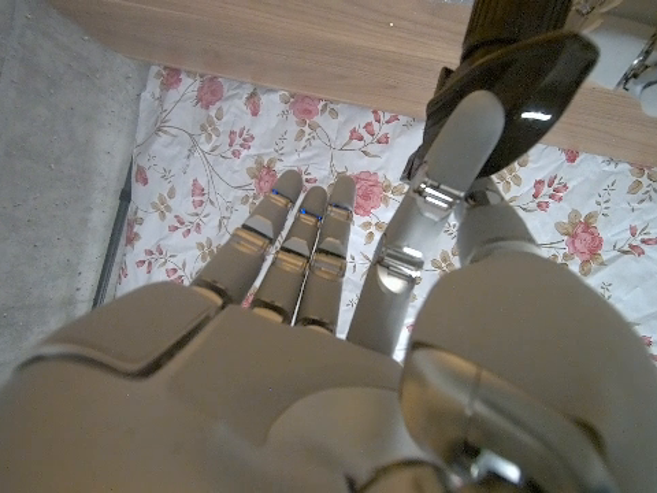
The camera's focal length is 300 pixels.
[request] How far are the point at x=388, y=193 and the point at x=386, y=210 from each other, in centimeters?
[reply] 2.8 centimeters
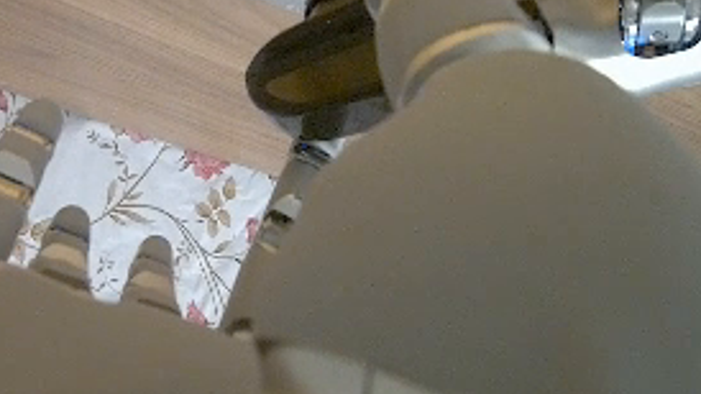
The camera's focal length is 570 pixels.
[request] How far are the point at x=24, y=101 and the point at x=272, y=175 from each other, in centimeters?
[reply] 29.4 centimeters
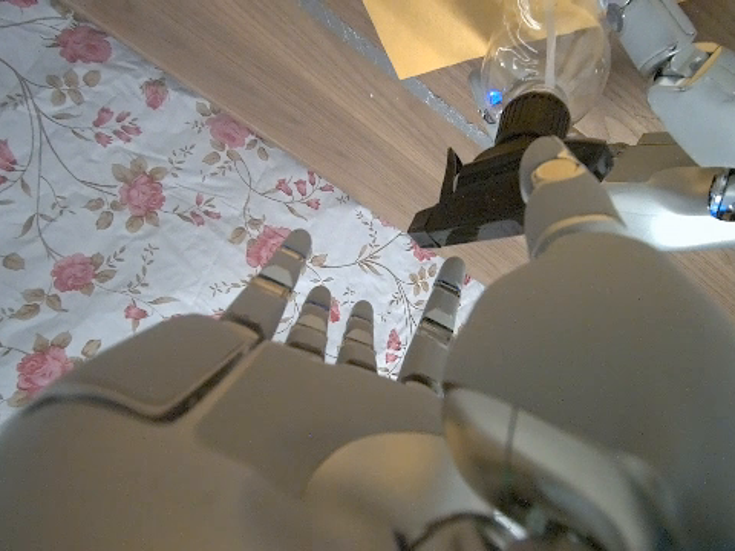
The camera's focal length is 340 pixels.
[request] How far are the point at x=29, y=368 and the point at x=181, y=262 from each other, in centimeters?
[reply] 20.1 centimeters
